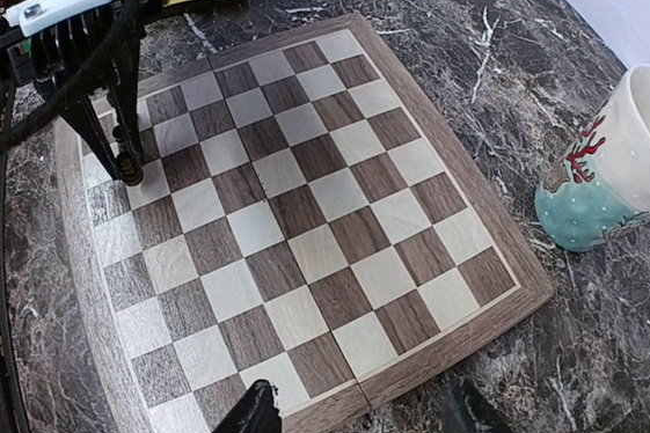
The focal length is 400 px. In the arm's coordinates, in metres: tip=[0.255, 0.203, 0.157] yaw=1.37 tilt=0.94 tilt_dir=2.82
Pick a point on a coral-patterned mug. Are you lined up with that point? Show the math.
Coral-patterned mug: at (647, 155)
Where the gripper would land if it went straight down: (327, 394)
Gap right in the picture ≈ 0.163 m
Gap up in the picture ≈ 0.107 m
Picture right, in the arm's axes = (cos(yaw), sin(yaw)) = (cos(1.37), sin(1.37)) = (0.199, 0.980)
Picture up, in the arm's axes = (-sin(yaw), cos(yaw)) = (-0.980, 0.199)
Move = gap right * picture right + gap up * picture up = 0.163 * (0.199, 0.980) + 0.107 * (-0.980, 0.199) = (-0.072, 0.181) m
New position = tip + move = (0.255, 0.203) + (-0.072, 0.181) = (0.183, 0.384) m
Length of the move = sqrt((-0.072)^2 + 0.181^2) = 0.195 m
Lined up (within 0.02 m)? 0.195 >= 0.02, so no
